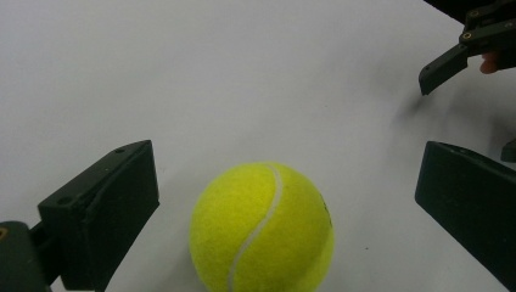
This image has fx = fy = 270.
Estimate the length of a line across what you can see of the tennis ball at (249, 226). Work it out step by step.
Physical span ~ 5.9 cm
Opposite edges: (190, 226), (331, 226)
Span in pixels = 331 - 190 = 141 px
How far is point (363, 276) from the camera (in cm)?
16.1
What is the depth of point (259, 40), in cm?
24.0
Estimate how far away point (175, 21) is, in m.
0.23
